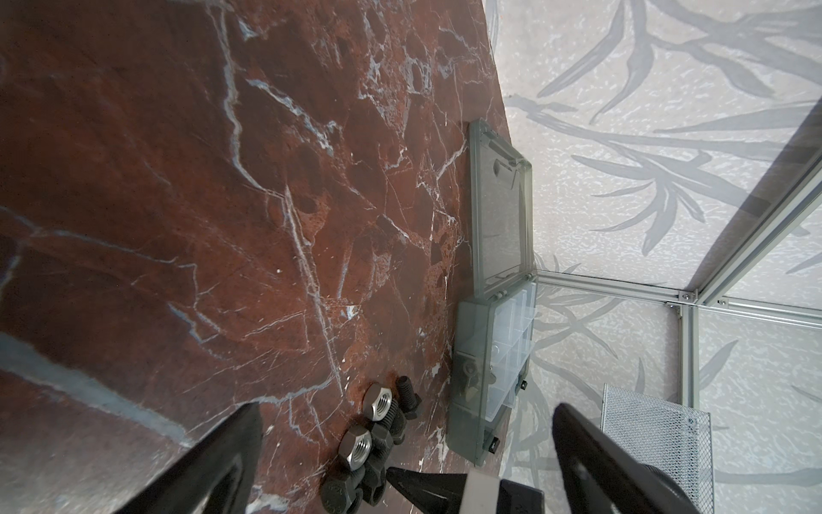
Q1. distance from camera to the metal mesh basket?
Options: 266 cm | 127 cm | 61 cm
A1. 61 cm

